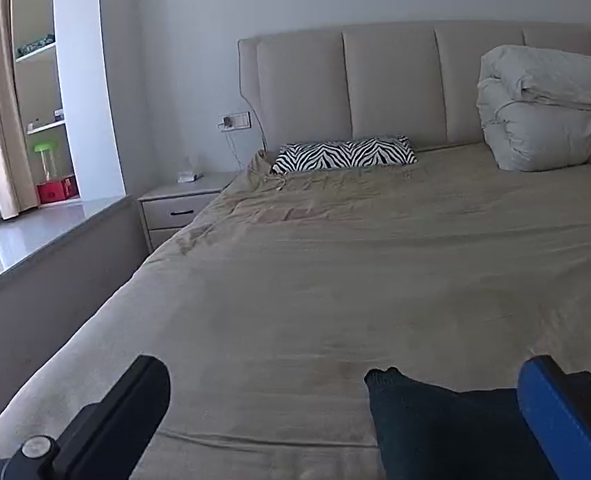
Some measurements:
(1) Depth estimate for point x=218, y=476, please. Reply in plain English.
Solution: Point x=218, y=476 lies at roughly 380mm from the camera.
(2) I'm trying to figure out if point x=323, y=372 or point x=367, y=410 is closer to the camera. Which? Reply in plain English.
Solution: Depth-wise, of point x=323, y=372 and point x=367, y=410, the nearer is point x=367, y=410.
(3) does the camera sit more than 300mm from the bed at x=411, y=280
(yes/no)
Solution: yes
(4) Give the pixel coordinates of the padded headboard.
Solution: x=411, y=81
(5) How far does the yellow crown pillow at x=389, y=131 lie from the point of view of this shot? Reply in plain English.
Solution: There isn't a yellow crown pillow in this view.
